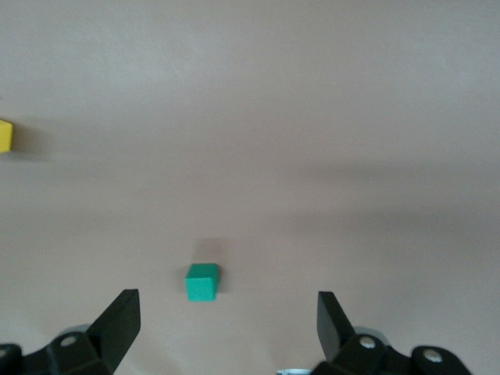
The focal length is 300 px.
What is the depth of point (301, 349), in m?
0.62
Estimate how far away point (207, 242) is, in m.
0.56
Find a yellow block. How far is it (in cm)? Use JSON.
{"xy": [5, 128], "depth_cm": 49.9}
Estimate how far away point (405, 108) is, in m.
0.48
